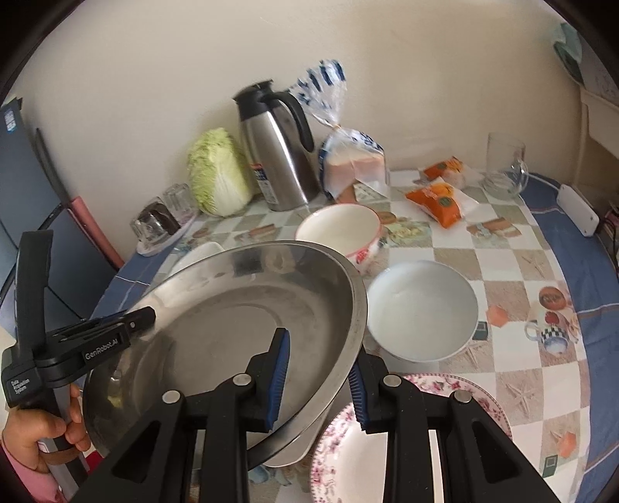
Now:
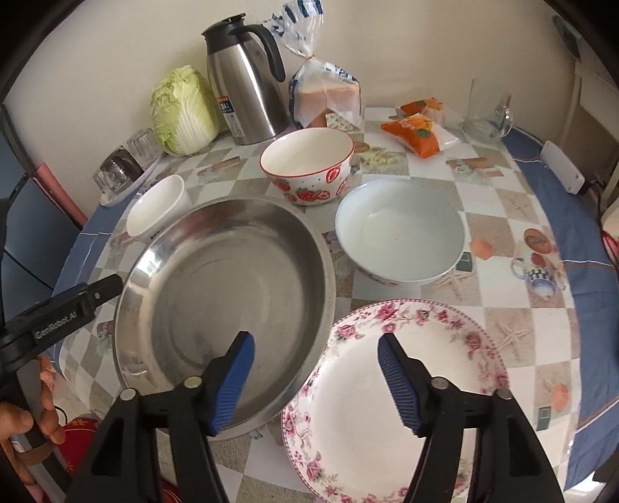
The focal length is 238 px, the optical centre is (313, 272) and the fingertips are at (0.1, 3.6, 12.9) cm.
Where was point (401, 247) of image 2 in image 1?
[422, 325]
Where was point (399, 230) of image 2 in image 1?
[420, 310]
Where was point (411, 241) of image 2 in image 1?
[431, 318]
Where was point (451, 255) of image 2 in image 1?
[466, 331]
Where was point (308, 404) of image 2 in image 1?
[334, 460]
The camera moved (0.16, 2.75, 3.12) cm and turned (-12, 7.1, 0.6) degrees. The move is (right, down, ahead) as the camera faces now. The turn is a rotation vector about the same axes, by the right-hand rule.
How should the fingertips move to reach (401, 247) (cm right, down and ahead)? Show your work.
Match in image 1: (422, 325)
Lens distortion: too large to triangulate
Depth ≈ 21.5 cm
Right of the camera ≈ 8.4 cm
Down from the camera ≈ -2.4 cm
Offset = (right, down, depth) - fingertips = (8.4, -2.4, 21.5) - (0.1, 3.6, 12.9) = (8.3, -6.0, 8.6) cm
Between the fingers? no
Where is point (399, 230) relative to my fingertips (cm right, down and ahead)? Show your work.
Match in image 1: (420, 310)
Lens distortion: too large to triangulate
Depth ≈ 22.1 cm
Right of the camera ≈ 8.5 cm
Down from the camera ≈ -4.2 cm
Offset = (right, down, depth) - fingertips = (8.5, -4.2, 22.1) - (0.1, 3.6, 12.9) = (8.4, -7.8, 9.2) cm
Between the fingers? no
